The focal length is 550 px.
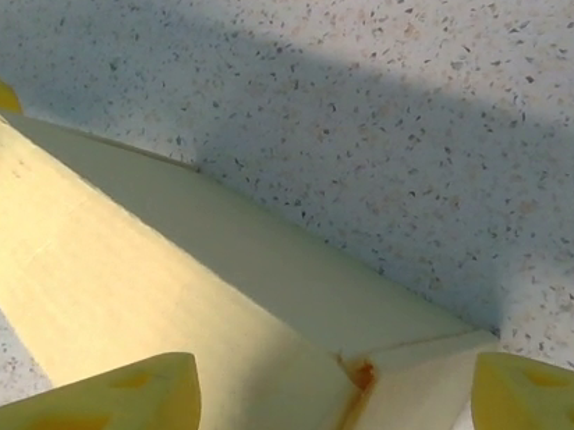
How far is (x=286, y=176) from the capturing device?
0.23 m

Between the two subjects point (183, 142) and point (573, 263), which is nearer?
point (573, 263)

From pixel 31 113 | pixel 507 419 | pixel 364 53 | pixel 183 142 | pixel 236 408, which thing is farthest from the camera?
pixel 31 113

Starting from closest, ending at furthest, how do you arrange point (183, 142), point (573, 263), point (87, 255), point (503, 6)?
point (87, 255), point (573, 263), point (503, 6), point (183, 142)

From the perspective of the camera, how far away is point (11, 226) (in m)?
0.15

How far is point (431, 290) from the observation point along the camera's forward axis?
193 millimetres

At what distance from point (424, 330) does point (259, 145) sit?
125mm

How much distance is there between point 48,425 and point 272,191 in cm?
16.6

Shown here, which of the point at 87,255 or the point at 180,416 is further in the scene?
the point at 87,255

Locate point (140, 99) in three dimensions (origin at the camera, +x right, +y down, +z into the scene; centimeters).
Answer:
(-7.7, -6.1, 28.8)

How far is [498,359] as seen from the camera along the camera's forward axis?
0.277 feet

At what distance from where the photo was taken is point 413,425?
0.450 feet

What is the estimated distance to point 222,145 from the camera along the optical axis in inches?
10.01

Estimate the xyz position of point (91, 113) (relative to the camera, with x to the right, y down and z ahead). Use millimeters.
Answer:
(-109, -57, 309)

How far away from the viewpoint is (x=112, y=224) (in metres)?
0.13

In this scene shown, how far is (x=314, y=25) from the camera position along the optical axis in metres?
0.23

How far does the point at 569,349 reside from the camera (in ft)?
0.55

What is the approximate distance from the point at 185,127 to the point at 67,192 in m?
0.13

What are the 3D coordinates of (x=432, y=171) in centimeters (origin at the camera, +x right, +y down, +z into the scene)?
(5.4, -1.6, 19.8)

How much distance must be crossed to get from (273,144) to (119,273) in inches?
4.95

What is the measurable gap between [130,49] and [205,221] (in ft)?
0.60

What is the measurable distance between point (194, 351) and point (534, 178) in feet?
0.42

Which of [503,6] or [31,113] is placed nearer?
[503,6]
